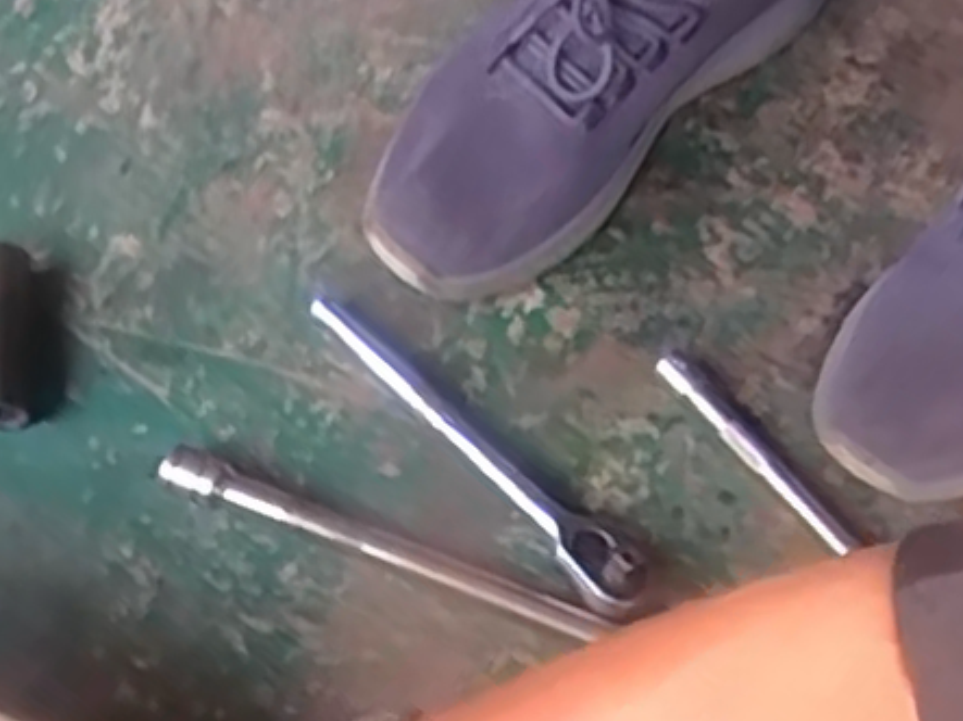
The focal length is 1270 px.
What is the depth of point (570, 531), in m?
0.538
